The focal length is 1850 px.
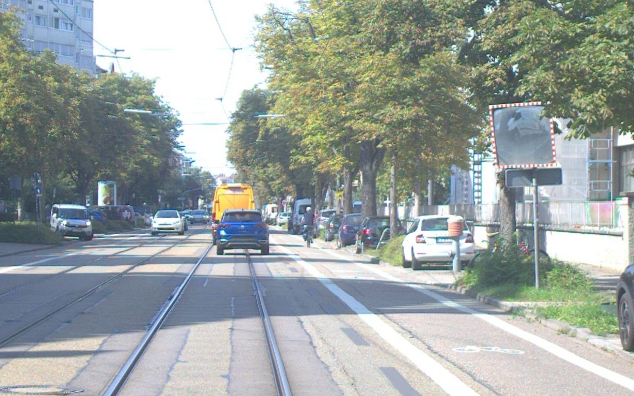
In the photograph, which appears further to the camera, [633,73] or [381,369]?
[633,73]

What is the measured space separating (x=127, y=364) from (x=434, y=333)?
6.25 meters

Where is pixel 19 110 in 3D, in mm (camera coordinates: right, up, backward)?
(-12842, 3741, -79583)

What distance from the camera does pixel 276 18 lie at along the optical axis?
2875 inches

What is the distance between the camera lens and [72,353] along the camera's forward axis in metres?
19.7

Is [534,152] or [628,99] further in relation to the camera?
[534,152]

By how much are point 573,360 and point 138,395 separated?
6.61 m

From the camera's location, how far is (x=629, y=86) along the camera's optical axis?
80.8 feet

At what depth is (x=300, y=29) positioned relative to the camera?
2853 inches

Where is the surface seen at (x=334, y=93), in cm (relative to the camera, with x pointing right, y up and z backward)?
(70, 414, -7386)

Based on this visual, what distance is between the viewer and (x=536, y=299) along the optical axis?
31917 millimetres

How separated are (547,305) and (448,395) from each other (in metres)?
14.6

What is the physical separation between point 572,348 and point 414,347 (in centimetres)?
200

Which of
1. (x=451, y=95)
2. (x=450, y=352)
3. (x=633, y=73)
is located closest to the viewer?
(x=450, y=352)

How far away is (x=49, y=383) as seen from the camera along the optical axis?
16.3 m

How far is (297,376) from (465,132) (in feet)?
127

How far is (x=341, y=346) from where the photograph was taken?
21309 mm

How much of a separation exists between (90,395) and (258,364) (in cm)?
359

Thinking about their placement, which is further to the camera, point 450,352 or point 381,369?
point 450,352

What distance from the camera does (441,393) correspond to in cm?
1607

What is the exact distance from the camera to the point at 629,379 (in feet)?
60.0

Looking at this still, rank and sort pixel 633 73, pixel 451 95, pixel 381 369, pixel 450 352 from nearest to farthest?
pixel 381 369
pixel 450 352
pixel 633 73
pixel 451 95

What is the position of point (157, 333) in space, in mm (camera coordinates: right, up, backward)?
(-1969, -1657, -22704)
